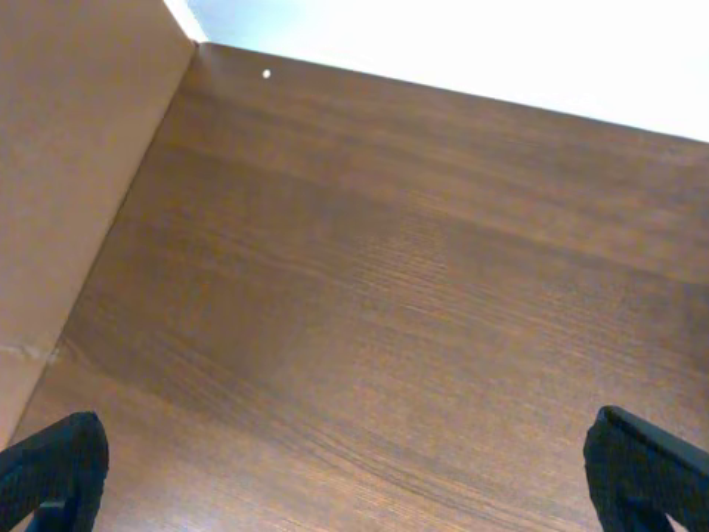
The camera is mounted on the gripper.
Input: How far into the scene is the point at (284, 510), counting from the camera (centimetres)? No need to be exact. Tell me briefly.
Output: Measured from the camera, the point at (284, 510) is 45 cm away.
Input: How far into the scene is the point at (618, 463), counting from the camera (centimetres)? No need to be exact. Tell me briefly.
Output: Measured from the camera, the point at (618, 463) is 8 cm away.
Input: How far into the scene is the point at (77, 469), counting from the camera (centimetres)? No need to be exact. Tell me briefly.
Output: Measured from the camera, the point at (77, 469) is 9 cm away.
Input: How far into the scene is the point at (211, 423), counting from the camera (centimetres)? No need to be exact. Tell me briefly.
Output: Measured from the camera, the point at (211, 423) is 48 cm away.
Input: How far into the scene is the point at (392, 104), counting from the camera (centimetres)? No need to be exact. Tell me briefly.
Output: Measured from the camera, the point at (392, 104) is 55 cm away.
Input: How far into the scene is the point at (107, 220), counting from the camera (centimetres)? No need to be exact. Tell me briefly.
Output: Measured from the camera, the point at (107, 220) is 56 cm away.
